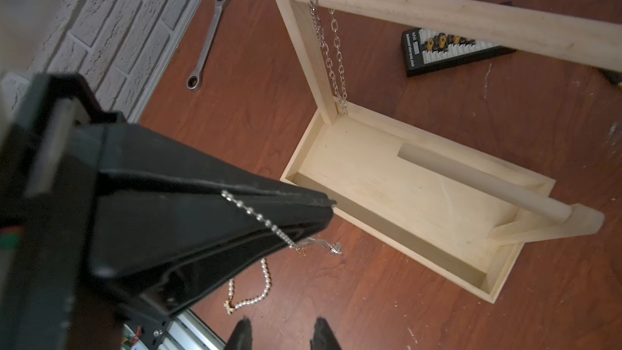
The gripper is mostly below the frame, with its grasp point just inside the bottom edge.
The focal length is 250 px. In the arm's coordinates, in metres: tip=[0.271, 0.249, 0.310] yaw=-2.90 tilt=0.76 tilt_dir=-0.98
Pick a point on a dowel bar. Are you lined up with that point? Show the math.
Dowel bar: at (464, 19)
Where the gripper would land if lowered straight down: (347, 278)
Error right in the image ≈ 0.095 m
Error up in the image ≈ 0.158 m
Image right, in the arm's axes = (cos(yaw), sin(yaw)) = (cos(-2.90), sin(-2.90)) = (-0.971, -0.239)
Image up, in the arm's axes = (-sin(yaw), cos(yaw)) = (0.239, -0.971)
Move = error right × image right + error up × image up = 0.095 × (-0.971, -0.239) + 0.158 × (0.239, -0.971) = (-0.054, -0.176) m
Goal = tip + move = (0.271, 0.249) + (-0.054, -0.176) = (0.217, 0.073) m
Distance to move = √((-0.054)² + (-0.176)²) = 0.184 m
Lined up (within 0.02 m)? 0.184 ≥ 0.02, so no
